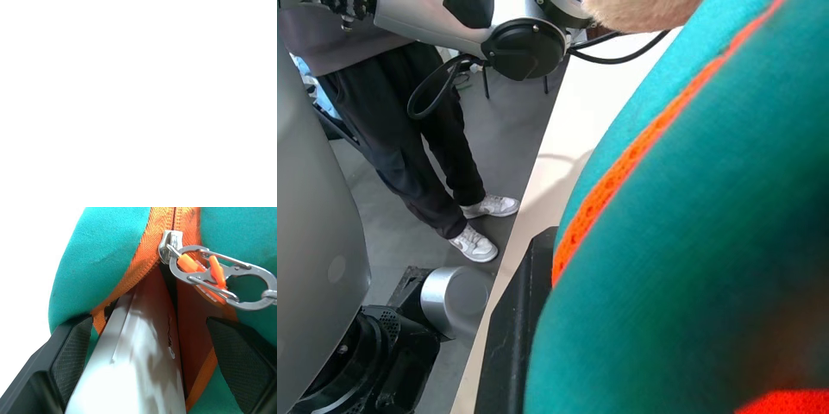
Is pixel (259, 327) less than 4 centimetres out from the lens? No
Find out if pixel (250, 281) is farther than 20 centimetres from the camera No
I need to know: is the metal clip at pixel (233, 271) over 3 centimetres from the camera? Yes
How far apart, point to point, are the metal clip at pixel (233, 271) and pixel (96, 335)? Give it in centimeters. 7.7
